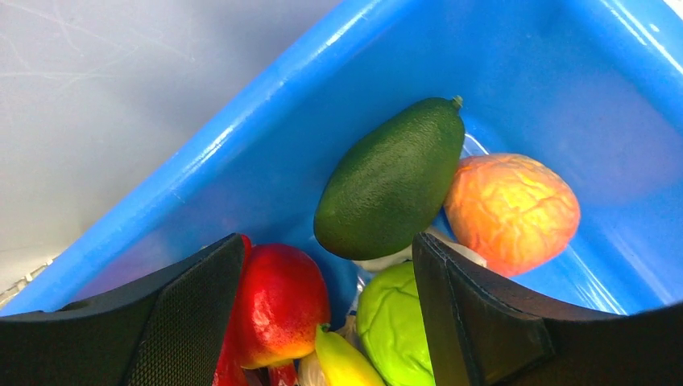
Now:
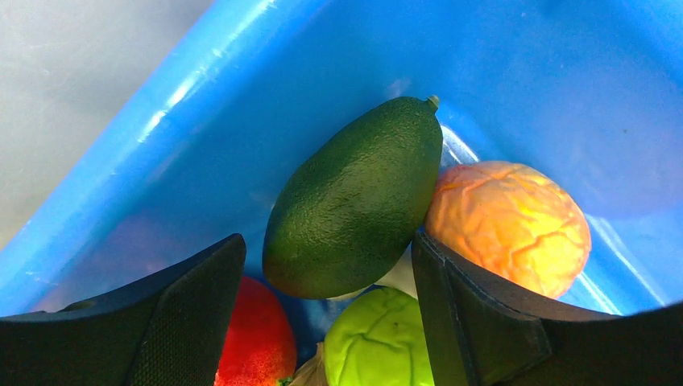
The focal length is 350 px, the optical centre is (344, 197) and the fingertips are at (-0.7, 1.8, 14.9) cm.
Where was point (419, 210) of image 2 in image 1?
[441, 188]
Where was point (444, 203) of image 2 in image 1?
[463, 180]
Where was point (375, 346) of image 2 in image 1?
[407, 297]
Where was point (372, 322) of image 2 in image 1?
[405, 280]
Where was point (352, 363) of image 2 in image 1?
[385, 310]
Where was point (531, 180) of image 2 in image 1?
[530, 162]
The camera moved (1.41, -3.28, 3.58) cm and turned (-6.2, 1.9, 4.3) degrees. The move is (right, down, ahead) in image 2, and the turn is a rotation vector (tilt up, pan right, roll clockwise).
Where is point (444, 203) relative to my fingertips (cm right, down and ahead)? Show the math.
In image 1: (463, 180)
Lens distortion: small
Without the rotation = (463, 180) rotated by (6.2, -1.9, -4.3) degrees = (449, 134)
Parallax in y = 134 - 203 = -69 px
Pixels from centre = 134 - 197 = -63 px
Depth = (focal length * move down - pixels from centre * move ahead) / parallax = (350 * (-3.28) - (-63) * 3.58) / (-69) = (-1148 - (-225.54)) / (-69) = -922.46 / (-69) = 13.4 cm
Right of the camera = (x - centre x) * depth / focal length = (444 - 344) * 13.4 / 350 = 3.8 cm
Down from the camera = (y - centre y) * depth / focal length = (203 - 197) * 13.4 / 350 = 0.2 cm
Offset = (right, down, depth) - fingertips = (3.8, 0.2, 13.4) - (-0.7, 1.8, 14.9) = (4.5, -1.6, -1.5) cm
Between the fingers? no
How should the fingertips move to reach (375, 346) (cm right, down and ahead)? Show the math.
In image 1: (407, 297)
Lens distortion: small
Without the rotation = (407, 297) rotated by (6.2, -1.9, -4.3) degrees = (399, 252)
Parallax in y = 252 - 346 = -94 px
Pixels from centre = 252 - 197 = 55 px
Depth = (focal length * move down - pixels from centre * move ahead) / parallax = (350 * (-3.28) - 55 * 3.58) / (-94) = (-1148 - 196.9) / (-94) = -1344.9 / (-94) = 14.3 cm
Right of the camera = (x - centre x) * depth / focal length = (375 - 344) * 14.3 / 350 = 1.3 cm
Down from the camera = (y - centre y) * depth / focal length = (346 - 197) * 14.3 / 350 = 6.1 cm
Offset = (right, down, depth) - fingertips = (1.3, 6.1, 14.3) - (-0.7, 1.8, 14.9) = (2.0, 4.3, -0.6) cm
Between the fingers? no
